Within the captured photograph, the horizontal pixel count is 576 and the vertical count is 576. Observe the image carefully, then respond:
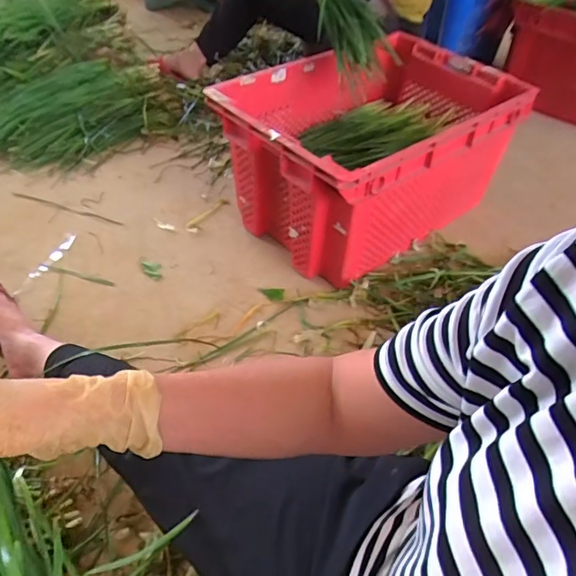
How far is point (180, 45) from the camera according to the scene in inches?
72.32

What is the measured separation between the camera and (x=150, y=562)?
662 mm

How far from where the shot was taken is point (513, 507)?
22.5 centimetres

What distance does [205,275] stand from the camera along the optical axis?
106.9 cm

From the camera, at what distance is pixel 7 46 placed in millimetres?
1389

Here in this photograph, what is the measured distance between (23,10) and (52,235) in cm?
78.7

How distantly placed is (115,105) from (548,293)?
1.427m

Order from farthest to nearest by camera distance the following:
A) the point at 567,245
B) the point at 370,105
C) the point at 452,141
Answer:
1. the point at 370,105
2. the point at 452,141
3. the point at 567,245

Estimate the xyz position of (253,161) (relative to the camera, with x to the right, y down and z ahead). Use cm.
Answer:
(-7.0, -25.4, 100.2)

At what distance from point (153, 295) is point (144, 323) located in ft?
0.234

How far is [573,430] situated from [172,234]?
1.026 metres

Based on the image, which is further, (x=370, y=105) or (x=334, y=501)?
(x=370, y=105)

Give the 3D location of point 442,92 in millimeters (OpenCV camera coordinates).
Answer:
(377, -477, 1214)

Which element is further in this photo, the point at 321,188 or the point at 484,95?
the point at 484,95

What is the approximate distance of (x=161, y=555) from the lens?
0.673 metres

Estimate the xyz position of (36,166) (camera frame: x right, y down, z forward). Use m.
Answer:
(-0.642, -0.310, 1.272)

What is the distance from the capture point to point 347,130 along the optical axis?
1.181m

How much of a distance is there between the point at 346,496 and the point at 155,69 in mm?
1409

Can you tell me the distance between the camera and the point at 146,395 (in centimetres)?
34.0

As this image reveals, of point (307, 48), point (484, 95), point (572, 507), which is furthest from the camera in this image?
point (307, 48)

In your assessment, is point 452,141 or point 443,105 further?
point 443,105

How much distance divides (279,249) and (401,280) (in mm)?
285

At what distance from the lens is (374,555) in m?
0.375
